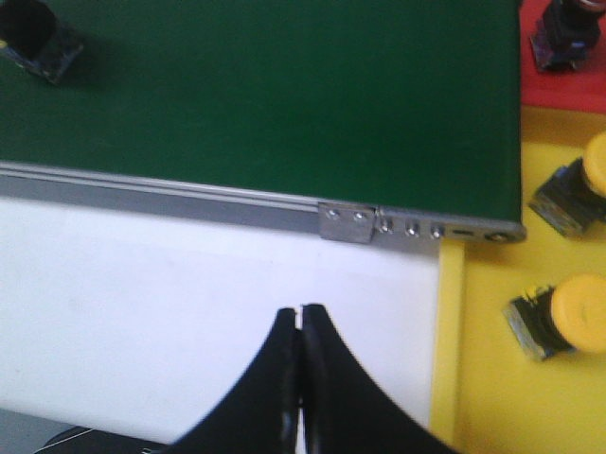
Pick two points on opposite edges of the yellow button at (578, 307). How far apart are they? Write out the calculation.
Real span ≈ 3.6 cm
Endpoints: (578, 274), (578, 349)
Span in the image = 349 - 274 = 75 px
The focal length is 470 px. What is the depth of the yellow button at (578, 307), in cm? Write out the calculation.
Depth = focal length · real span / span in the image = 470 · 3.6 / 75 = 22.6 cm
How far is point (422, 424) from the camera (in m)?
0.285
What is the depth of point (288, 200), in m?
0.266
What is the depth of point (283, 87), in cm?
28.3
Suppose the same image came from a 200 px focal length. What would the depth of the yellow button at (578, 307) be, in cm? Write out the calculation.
Depth = focal length · real span / span in the image = 200 · 3.6 / 75 = 9.6 cm
